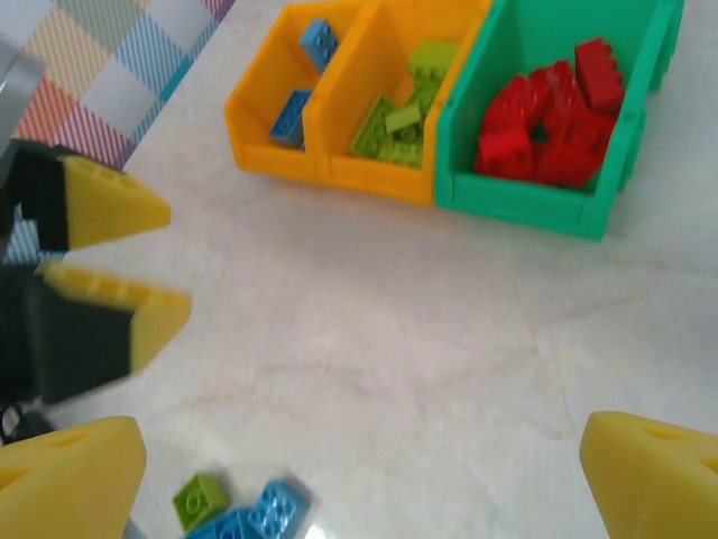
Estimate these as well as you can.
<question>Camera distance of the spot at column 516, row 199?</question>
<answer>Estimated at 303 millimeters.</answer>
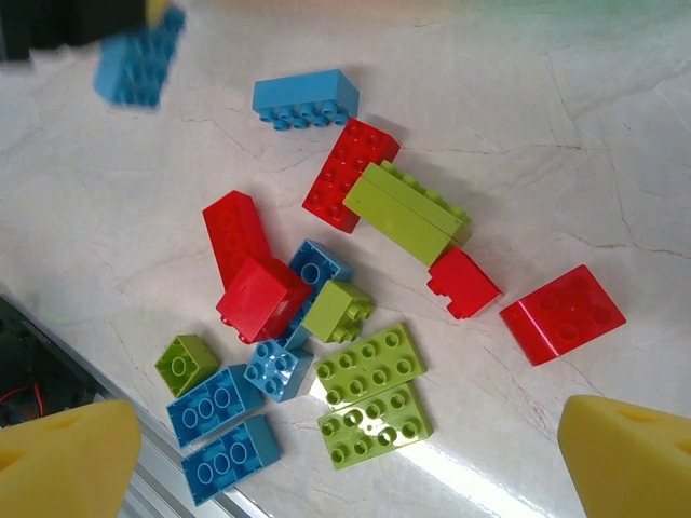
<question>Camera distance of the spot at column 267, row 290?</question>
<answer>Estimated at 232 millimeters.</answer>
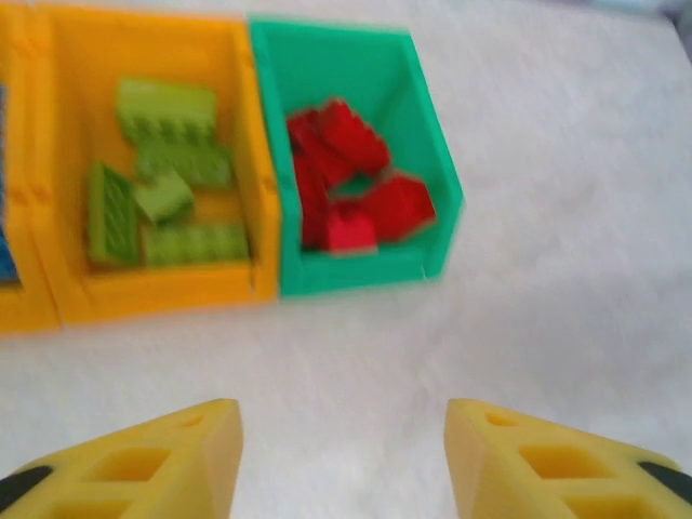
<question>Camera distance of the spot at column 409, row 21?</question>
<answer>Estimated at 436 millimeters.</answer>
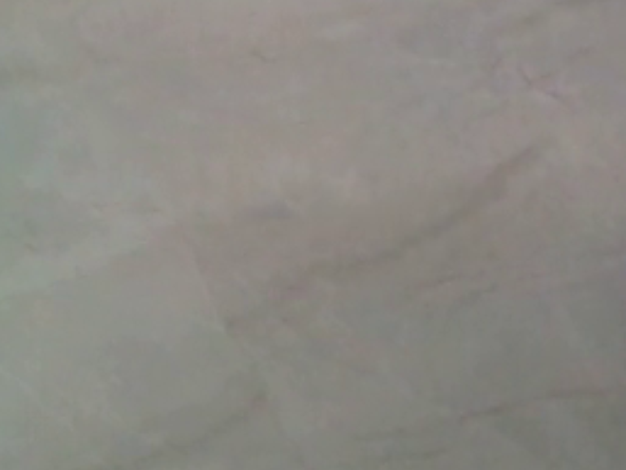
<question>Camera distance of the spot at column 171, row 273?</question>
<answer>Estimated at 272 millimeters.</answer>
